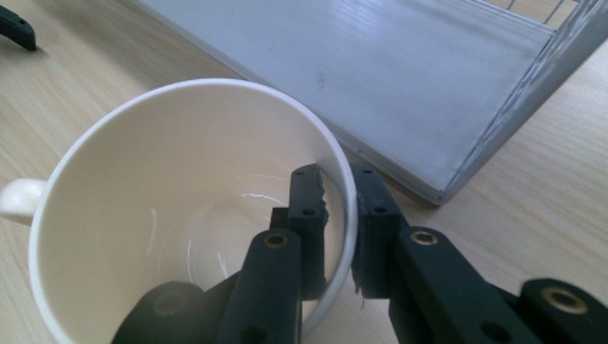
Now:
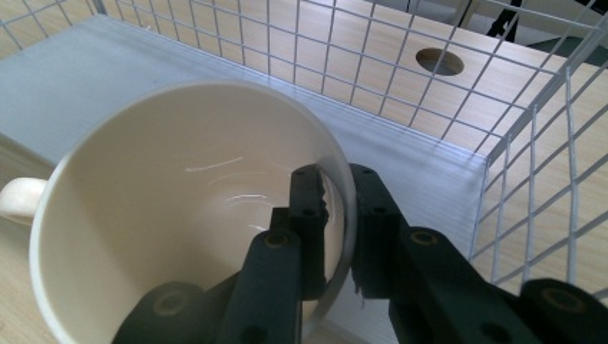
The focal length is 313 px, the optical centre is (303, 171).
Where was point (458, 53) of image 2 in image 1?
out of view
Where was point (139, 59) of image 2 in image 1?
out of view
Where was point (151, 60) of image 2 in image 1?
out of view
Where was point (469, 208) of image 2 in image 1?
[516, 72]
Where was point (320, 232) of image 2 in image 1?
on the gripper
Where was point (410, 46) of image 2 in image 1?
out of view
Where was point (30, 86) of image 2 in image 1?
out of view
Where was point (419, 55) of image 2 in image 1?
out of view
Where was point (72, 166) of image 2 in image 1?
moved
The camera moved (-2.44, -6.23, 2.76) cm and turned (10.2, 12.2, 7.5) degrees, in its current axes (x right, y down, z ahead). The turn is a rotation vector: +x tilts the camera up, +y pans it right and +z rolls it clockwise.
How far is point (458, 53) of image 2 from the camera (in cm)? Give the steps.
Match in image 1: out of view, so can't triangulate
Depth by eye ~ 34.2 cm
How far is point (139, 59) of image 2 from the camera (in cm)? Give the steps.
Match in image 1: out of view, so can't triangulate
Depth by eye ~ 27.8 cm
